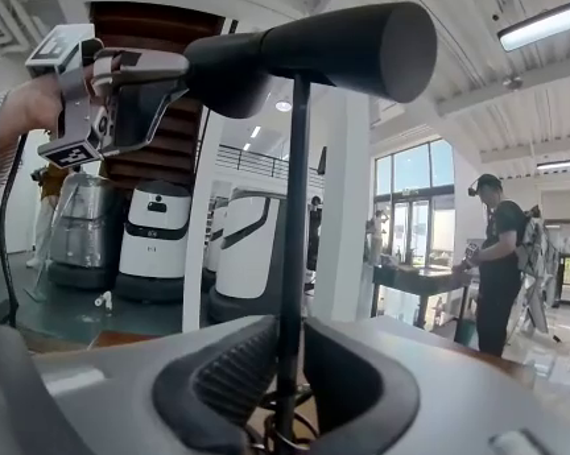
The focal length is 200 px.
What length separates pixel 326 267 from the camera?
1276 millimetres

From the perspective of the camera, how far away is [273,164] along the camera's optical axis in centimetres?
763.4

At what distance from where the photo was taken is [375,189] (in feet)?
26.21

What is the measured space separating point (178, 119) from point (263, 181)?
17.254 feet

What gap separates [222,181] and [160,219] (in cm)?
540.5

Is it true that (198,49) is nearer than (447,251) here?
Yes

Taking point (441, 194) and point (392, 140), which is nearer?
point (441, 194)

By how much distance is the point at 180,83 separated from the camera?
0.19 metres

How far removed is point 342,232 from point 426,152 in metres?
7.32

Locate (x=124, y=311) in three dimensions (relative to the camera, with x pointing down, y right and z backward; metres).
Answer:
(0.664, -1.245, -1.259)

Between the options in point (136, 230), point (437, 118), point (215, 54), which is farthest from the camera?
point (437, 118)

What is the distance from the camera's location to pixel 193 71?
0.18 m

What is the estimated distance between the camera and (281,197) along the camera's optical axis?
1559 millimetres

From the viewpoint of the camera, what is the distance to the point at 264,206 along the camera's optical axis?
1.52 meters

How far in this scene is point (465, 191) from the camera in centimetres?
451.8

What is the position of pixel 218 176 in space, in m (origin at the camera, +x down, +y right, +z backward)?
(-1.769, -2.313, -6.592)

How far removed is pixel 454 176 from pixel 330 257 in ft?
20.71

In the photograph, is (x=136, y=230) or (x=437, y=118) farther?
(x=437, y=118)

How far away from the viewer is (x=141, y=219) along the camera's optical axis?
59.77 inches

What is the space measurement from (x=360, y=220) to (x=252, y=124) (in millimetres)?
6902

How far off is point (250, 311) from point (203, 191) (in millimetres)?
948

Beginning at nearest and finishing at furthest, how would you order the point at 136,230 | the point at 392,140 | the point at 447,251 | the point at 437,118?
the point at 136,230 < the point at 437,118 < the point at 447,251 < the point at 392,140

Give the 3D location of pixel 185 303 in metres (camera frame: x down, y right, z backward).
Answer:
(0.450, -0.582, -1.068)
